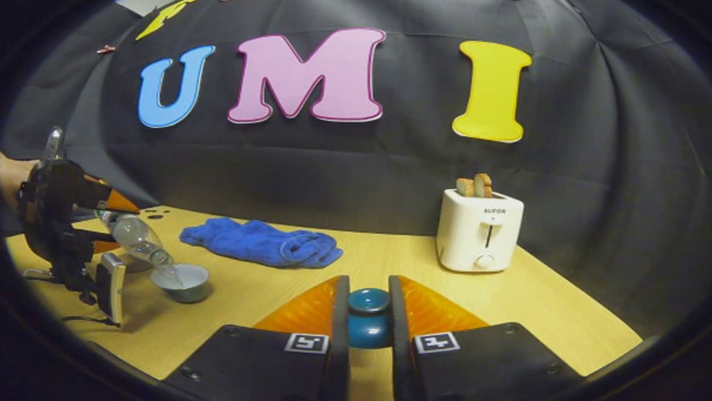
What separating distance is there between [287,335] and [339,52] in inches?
21.32

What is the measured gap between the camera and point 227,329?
65 mm

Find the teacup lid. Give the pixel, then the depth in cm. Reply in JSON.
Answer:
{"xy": [368, 315], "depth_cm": 10.8}

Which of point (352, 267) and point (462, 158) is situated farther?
point (462, 158)

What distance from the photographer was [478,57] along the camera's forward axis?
0.371 m

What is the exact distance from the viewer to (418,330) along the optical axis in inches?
3.10

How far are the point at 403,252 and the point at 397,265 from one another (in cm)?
6.8

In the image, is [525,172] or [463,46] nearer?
[463,46]

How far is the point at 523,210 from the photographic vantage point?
476 millimetres

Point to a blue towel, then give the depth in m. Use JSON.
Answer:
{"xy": [260, 242], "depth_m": 0.418}

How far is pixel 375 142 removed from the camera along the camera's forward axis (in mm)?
486

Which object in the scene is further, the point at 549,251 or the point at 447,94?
the point at 549,251

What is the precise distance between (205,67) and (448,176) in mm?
732

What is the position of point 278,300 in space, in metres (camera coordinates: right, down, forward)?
(-0.101, 0.147, 0.268)

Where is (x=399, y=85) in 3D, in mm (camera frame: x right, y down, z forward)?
(88, -272, 432)

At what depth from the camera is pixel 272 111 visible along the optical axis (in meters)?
0.478

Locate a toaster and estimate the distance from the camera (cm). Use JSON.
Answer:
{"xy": [480, 228], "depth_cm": 33.6}

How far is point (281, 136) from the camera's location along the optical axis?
0.502m

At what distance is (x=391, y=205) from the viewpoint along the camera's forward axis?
1.764 ft

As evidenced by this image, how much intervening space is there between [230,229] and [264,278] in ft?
0.704
